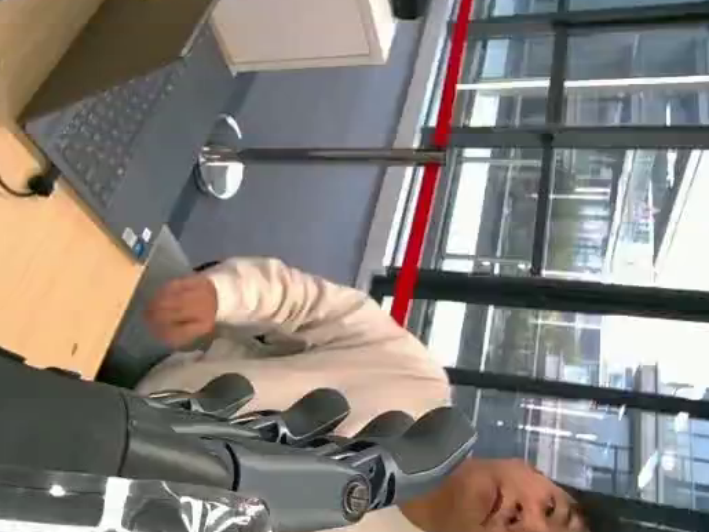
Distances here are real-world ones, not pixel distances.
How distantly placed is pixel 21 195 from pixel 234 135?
1857 mm

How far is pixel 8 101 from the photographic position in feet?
1.867

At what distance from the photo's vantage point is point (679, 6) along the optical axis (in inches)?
170.77

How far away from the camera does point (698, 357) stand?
11.792 feet

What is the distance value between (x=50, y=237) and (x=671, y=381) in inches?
146.88

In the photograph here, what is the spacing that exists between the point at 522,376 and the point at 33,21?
3.636 meters

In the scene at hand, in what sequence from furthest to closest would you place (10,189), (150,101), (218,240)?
(218,240)
(150,101)
(10,189)

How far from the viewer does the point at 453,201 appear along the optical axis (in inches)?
179.33

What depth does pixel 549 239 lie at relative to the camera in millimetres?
4212

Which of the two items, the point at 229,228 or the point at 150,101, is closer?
the point at 150,101

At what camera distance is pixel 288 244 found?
298.6cm

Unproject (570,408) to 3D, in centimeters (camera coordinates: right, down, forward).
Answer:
(129.5, 86.0, 366.8)

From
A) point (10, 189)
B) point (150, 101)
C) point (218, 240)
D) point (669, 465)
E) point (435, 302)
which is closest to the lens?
point (10, 189)

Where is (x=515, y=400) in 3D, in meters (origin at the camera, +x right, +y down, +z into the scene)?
(0.995, 0.837, 3.774)

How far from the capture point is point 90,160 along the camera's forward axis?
666 mm

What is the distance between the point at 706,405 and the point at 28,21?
12.482ft

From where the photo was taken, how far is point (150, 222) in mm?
784

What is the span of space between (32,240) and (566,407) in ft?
11.742

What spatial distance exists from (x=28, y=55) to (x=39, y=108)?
70mm

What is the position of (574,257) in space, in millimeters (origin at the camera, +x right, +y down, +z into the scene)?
(1466, -60, 4091)

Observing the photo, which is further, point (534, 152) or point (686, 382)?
point (534, 152)

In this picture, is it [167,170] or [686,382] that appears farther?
[686,382]

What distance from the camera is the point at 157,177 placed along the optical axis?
2.613 ft
